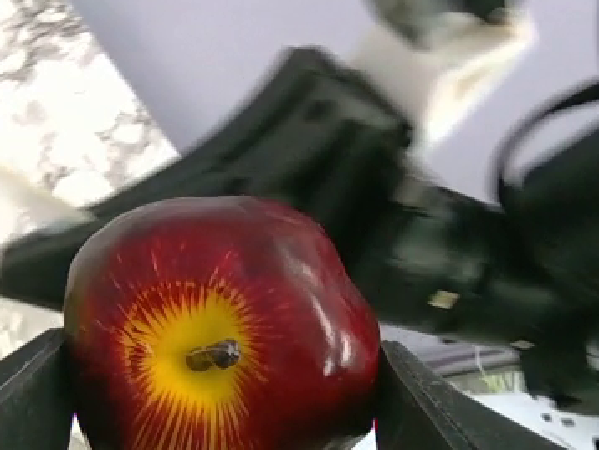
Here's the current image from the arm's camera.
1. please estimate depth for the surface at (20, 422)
Somewhere near 10.3 centimetres.
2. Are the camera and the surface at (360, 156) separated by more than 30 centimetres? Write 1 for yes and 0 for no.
0
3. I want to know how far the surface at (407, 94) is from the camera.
It's about 20.0 centimetres away.
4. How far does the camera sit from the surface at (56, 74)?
Depth: 57.5 centimetres.
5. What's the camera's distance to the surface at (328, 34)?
Looks like 65.0 centimetres.
